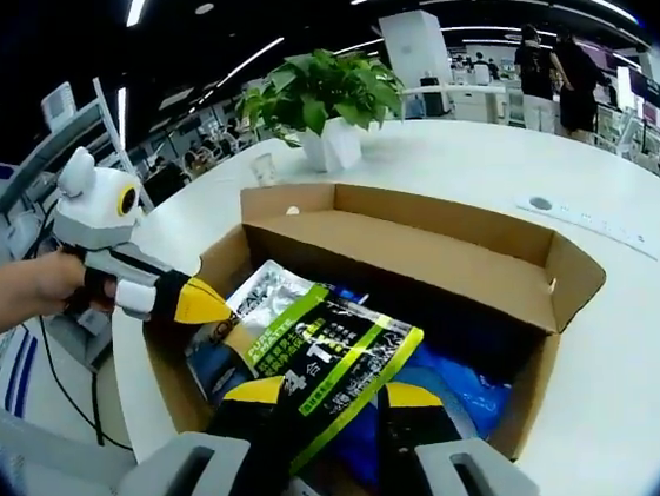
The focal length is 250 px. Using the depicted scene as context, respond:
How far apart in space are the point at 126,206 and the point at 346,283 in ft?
0.646

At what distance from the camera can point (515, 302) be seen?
4.13 inches

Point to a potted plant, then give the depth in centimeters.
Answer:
(326,107), 44.9 centimeters

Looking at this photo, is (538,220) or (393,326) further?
(538,220)

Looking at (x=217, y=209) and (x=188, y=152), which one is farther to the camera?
(x=188, y=152)

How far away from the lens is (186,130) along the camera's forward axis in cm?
495.1

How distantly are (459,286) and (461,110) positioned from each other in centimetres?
308.7

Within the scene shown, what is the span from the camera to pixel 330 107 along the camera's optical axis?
1.487 feet

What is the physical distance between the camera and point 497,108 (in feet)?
6.995

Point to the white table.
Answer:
(650,349)

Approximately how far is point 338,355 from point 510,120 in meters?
3.164

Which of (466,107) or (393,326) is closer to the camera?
(393,326)

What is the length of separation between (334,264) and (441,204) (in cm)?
15.4

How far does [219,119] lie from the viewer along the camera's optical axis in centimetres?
526.6

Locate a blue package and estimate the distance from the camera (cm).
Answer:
[461, 390], 10.5 cm

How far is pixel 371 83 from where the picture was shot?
1.345 feet

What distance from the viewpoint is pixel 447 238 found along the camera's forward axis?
24.6 cm

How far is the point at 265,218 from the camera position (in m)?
0.285

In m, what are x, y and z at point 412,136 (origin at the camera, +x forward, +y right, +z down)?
(0.697, 0.257, -0.355)

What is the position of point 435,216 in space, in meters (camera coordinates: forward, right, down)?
(0.260, 0.118, -0.037)

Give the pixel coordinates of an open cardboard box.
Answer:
[555, 315]

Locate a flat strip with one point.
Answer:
[585,222]
